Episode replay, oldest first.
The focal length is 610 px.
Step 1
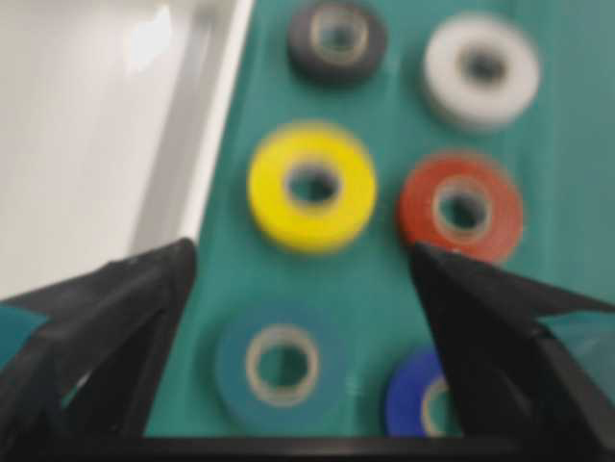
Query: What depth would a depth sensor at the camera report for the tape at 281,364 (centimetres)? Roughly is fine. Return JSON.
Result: {"answer_cm": 35}
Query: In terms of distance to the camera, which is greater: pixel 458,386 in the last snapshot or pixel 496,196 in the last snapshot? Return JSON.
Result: {"answer": "pixel 496,196 in the last snapshot"}
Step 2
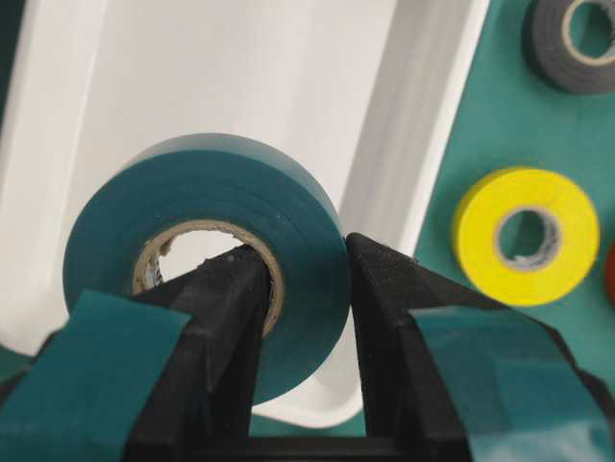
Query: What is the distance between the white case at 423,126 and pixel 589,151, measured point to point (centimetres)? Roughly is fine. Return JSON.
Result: {"answer_cm": 10}
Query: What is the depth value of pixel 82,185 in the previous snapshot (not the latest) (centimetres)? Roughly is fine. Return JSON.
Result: {"answer_cm": 37}
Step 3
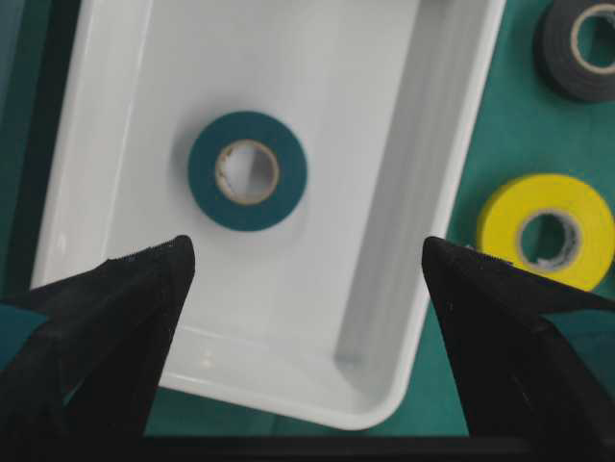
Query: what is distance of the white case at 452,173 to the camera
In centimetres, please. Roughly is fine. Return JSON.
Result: {"answer_cm": 34}
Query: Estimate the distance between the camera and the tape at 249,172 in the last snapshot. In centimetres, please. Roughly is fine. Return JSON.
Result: {"answer_cm": 37}
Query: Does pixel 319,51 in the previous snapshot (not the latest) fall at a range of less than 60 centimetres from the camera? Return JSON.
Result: {"answer": true}
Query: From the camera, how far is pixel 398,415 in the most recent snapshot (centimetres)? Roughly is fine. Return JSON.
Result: {"answer_cm": 38}
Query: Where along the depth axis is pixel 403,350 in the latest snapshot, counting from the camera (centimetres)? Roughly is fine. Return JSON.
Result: {"answer_cm": 35}
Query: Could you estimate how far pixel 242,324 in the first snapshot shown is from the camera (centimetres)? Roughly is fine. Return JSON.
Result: {"answer_cm": 33}
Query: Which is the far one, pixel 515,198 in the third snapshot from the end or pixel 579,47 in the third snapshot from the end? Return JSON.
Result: {"answer": "pixel 579,47 in the third snapshot from the end"}
